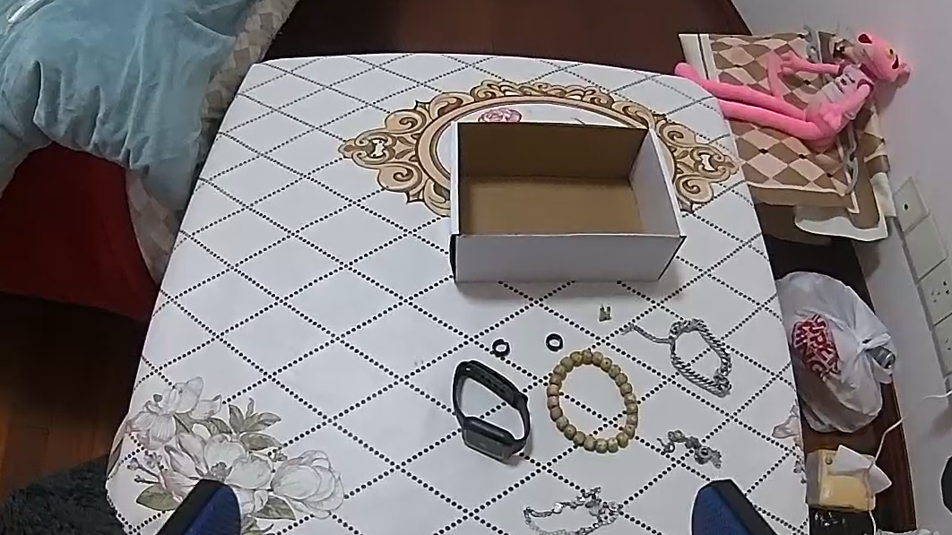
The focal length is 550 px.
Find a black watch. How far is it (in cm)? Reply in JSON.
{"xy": [490, 440], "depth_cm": 36.5}
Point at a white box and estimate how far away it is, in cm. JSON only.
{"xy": [549, 201], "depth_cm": 48.7}
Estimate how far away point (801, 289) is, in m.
0.84
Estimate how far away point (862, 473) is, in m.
0.69
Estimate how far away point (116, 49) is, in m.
0.42
